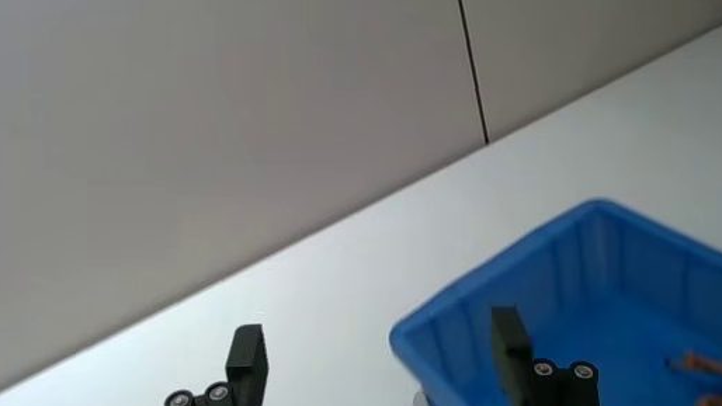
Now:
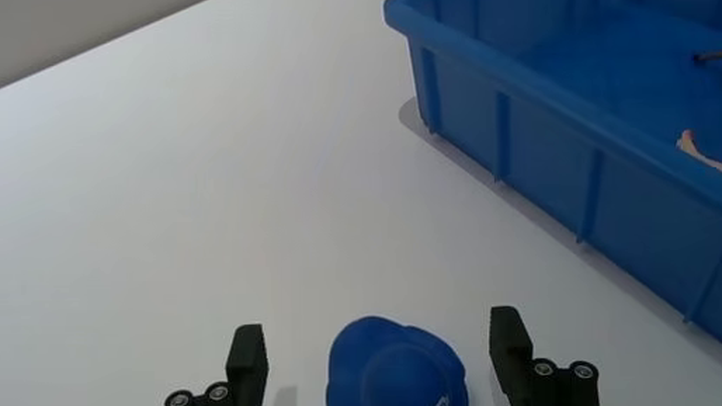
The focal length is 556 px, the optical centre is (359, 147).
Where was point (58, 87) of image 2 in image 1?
[141, 348]
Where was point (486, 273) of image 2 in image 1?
out of view
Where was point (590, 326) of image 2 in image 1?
out of view
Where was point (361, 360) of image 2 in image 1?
out of view
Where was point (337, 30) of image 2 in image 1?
[368, 303]
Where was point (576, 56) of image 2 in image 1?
[564, 353]
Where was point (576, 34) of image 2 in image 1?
[566, 327]
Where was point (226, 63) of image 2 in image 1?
[276, 334]
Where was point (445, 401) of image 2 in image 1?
out of view
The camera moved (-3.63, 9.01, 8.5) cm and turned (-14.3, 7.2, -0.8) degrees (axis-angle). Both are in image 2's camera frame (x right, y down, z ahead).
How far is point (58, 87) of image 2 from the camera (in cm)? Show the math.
Same point in image 1: (141, 348)
Lens distortion: small
Without the rotation = (141, 348) rotated by (14.3, -7.2, 0.8) degrees = (69, 205)
Shift in y = 205 - 87 = 118 px
Pixels from centre = 205 - 147 = 58 px
Depth = (focal length * move down - pixels from centre * move ahead) / shift = (556 * 9.01 - 58 * 8.5) / 118 = (5009.56 - 493) / 118 = 4516.56 / 118 = 38.3 cm
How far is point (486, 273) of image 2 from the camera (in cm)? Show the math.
Same point in image 1: out of view, so can't triangulate
Estimated depth ~ 22.2 cm
